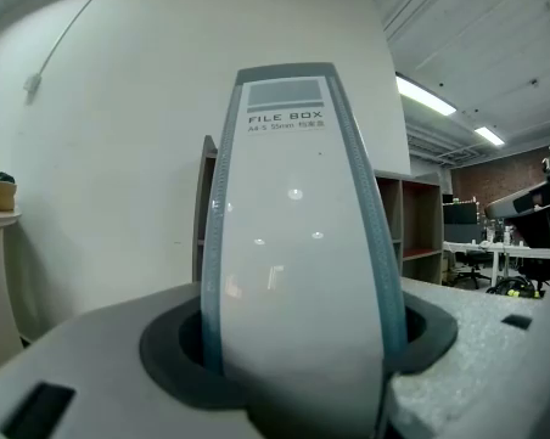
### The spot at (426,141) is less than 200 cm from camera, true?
No

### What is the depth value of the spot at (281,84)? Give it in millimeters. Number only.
89

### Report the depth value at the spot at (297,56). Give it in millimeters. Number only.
592

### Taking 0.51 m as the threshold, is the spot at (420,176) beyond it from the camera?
Yes

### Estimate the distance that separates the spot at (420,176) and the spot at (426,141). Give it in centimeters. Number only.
365

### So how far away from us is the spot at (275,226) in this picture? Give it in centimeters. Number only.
7

